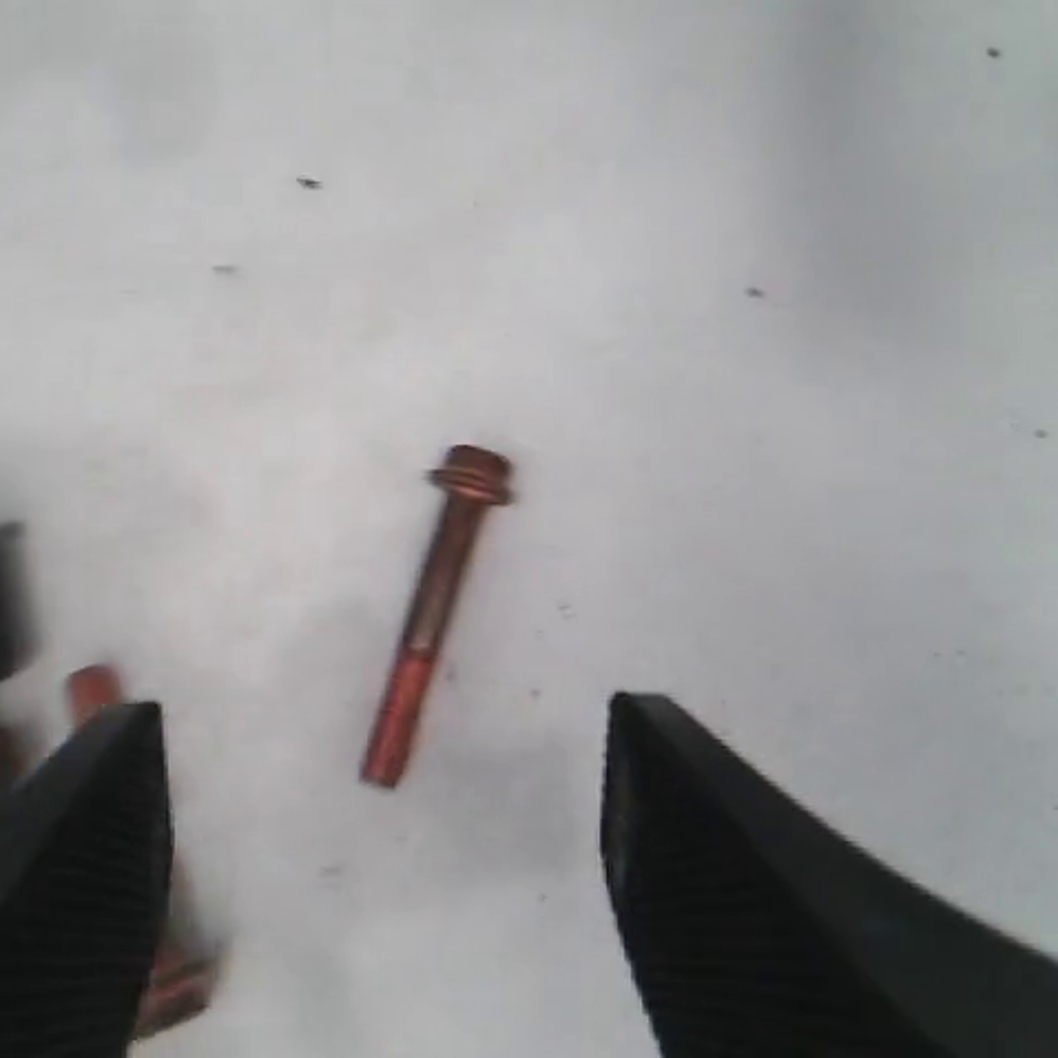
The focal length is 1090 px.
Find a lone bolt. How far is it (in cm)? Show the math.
Position in the image: (437, 614)
Edge pixels: (401, 781), (480, 449)
Apparent span = √((480 - 401)² + (781 - 449)²) = 341 px
Physical span ≈ 8.2 cm
Depth = focal length × physical span / apparent span = 1090 × 8.2 / 341 = 26.2 cm
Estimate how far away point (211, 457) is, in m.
0.29
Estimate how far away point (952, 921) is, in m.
0.07
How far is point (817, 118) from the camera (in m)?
0.30
